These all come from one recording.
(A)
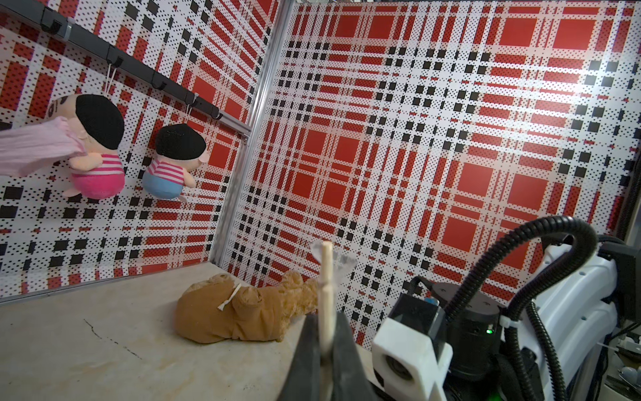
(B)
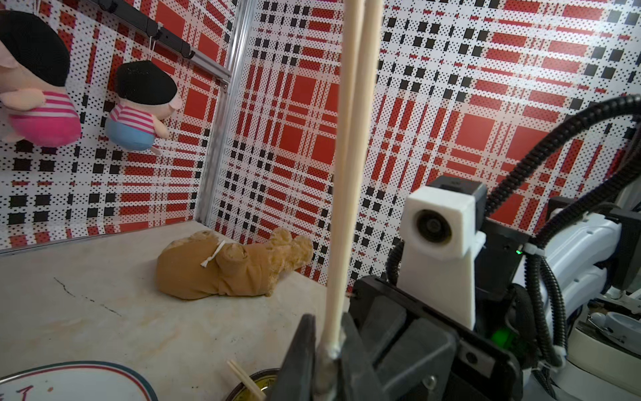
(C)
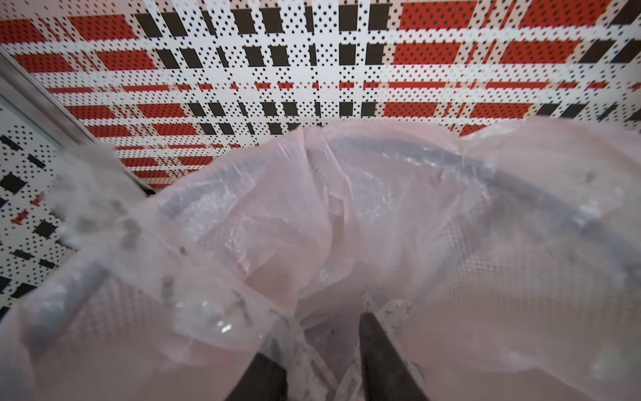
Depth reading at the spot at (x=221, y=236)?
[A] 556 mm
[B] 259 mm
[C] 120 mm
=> C
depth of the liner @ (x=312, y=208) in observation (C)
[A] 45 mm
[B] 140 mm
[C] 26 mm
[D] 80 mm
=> B
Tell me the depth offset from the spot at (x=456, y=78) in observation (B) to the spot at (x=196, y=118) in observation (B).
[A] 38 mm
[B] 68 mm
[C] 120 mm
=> C
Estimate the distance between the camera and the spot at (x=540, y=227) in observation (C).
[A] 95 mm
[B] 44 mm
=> A
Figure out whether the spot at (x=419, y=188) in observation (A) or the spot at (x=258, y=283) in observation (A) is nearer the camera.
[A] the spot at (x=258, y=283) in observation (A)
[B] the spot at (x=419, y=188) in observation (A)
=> B
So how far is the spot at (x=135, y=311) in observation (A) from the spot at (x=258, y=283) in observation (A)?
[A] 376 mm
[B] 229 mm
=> A
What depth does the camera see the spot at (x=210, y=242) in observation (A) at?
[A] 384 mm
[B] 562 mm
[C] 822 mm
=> C
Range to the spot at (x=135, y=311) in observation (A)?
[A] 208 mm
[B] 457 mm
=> B
